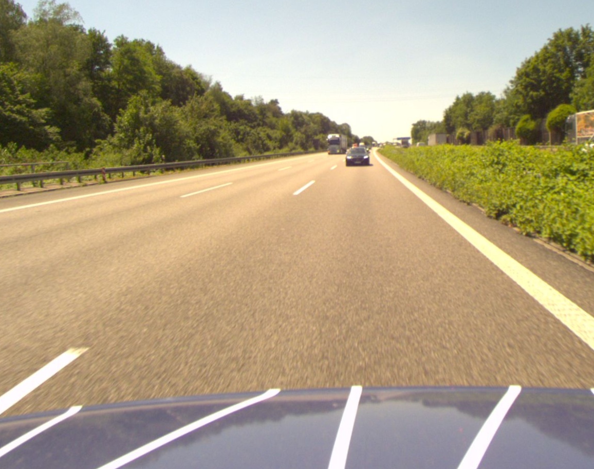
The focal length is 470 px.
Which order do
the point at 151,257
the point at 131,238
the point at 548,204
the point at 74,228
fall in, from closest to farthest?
the point at 151,257 → the point at 548,204 → the point at 131,238 → the point at 74,228

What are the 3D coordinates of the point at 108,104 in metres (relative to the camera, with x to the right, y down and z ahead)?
(-26.36, -18.94, 68.38)

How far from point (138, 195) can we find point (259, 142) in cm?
5780

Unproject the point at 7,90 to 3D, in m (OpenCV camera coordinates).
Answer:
(-27.12, -14.05, 46.75)

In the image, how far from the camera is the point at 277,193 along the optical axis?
16716 millimetres

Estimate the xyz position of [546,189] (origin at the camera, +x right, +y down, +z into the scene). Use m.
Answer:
(5.30, -0.93, 9.29)

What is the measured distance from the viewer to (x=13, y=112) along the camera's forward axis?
5003 cm

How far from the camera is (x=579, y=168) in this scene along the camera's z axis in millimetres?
8531

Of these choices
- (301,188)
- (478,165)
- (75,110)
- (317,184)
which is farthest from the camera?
(75,110)

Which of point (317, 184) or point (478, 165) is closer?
point (478, 165)

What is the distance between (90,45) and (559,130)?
56.4 metres

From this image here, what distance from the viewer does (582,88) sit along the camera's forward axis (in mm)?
50462

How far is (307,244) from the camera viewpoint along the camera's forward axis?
8.20 metres

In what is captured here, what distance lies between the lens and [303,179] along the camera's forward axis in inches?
916

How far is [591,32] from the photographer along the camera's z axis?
5323 centimetres

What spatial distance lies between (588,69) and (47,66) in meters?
62.3

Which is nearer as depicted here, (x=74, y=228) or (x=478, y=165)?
(x=74, y=228)

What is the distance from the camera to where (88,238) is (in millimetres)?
9800

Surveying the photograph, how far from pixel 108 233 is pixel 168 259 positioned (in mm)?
3257

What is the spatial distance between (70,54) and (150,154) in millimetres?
25958

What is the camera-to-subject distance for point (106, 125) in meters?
60.2

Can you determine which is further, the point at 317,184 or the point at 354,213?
the point at 317,184

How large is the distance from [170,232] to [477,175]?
8.90 meters
